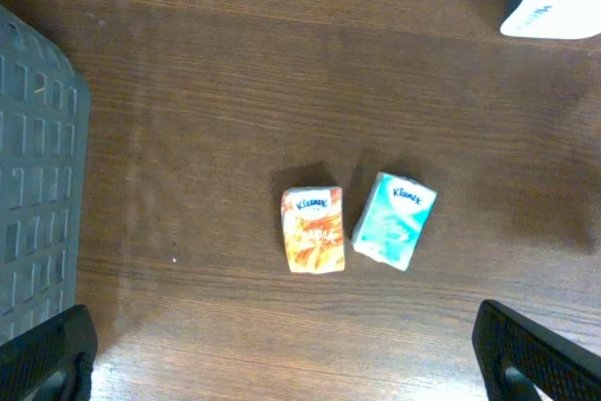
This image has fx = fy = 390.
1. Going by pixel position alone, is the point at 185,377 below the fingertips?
Yes.
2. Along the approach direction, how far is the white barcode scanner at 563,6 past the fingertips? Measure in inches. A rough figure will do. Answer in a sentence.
The forward offset of the white barcode scanner at 563,6 from the gripper's fingertips along the gripper's axis is 10 in.
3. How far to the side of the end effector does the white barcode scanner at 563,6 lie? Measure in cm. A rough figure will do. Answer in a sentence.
With respect to the gripper tips, the lateral displacement of the white barcode scanner at 563,6 is 22 cm right.
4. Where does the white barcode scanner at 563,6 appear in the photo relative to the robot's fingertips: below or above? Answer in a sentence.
The white barcode scanner at 563,6 appears above the robot's fingertips in the photo.
